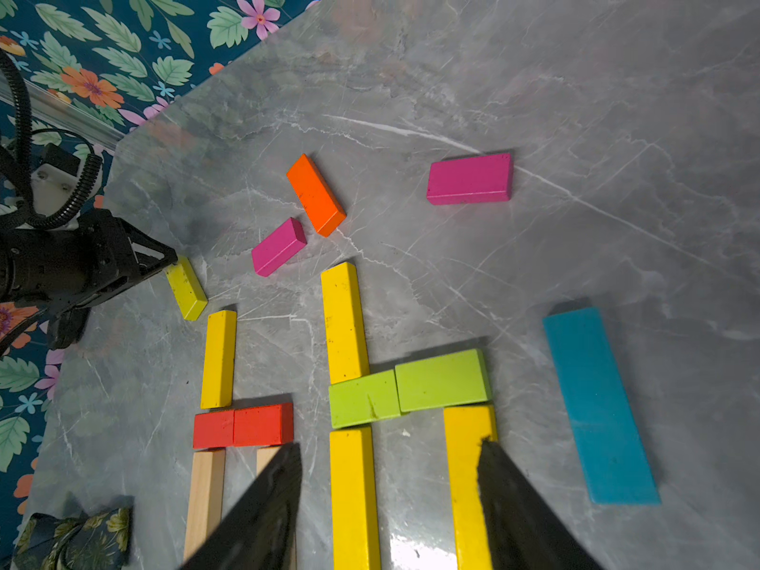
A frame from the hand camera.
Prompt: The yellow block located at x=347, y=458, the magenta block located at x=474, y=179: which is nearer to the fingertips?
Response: yellow block

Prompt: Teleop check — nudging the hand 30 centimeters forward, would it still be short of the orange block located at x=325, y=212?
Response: No.

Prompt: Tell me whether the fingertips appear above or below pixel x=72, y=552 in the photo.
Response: Above.

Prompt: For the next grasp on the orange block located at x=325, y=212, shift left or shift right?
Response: left

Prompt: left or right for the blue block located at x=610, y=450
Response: right

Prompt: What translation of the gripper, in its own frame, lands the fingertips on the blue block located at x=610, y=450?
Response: Right 11.7 centimeters; down 5.6 centimeters; forward 4.6 centimeters.

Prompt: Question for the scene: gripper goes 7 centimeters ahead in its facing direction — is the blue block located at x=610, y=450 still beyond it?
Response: No.

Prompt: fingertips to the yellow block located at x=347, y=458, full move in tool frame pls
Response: Left 2.2 centimeters; down 12.5 centimeters; forward 9.1 centimeters.

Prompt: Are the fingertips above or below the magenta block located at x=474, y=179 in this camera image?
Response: Below.

